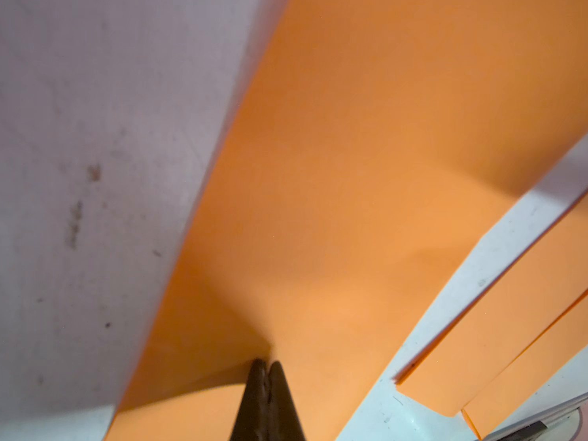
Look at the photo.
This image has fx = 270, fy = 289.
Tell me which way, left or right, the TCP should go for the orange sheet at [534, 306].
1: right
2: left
1
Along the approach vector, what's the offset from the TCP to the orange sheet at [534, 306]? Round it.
6 cm
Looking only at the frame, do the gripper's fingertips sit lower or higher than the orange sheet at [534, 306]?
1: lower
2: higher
1
